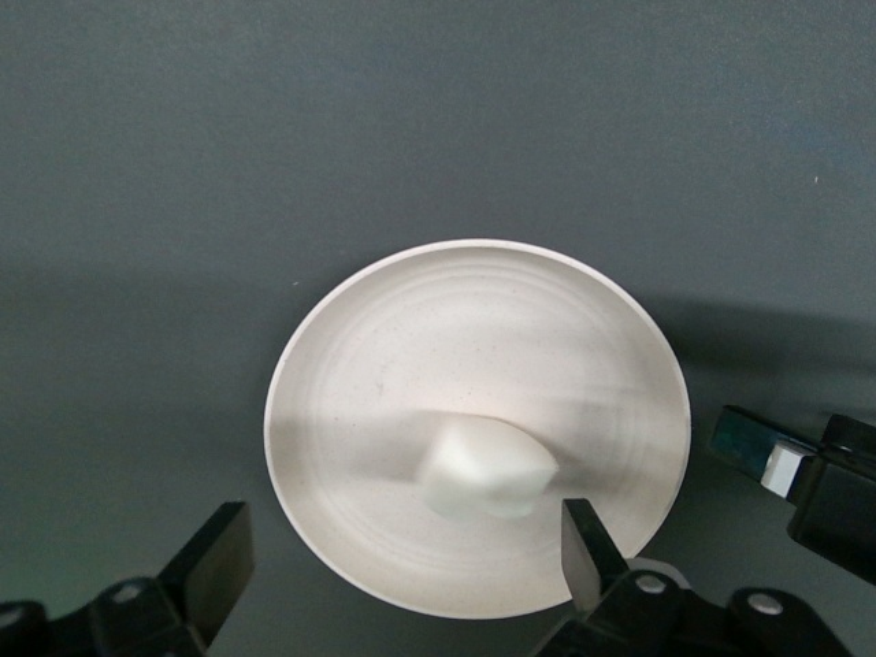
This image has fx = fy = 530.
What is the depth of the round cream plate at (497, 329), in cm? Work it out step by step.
Actual size ≈ 19.5 cm
Edges: (304, 539), (647, 315)
Size in pixels = √((647 − 304)² + (539 − 315)²) = 410 px
Distance from the camera = focal length × actual size / size in pixels = 530 × 19.5 / 410 = 25.2 cm
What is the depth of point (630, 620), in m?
0.10
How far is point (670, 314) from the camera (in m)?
0.25
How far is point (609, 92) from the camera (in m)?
0.23
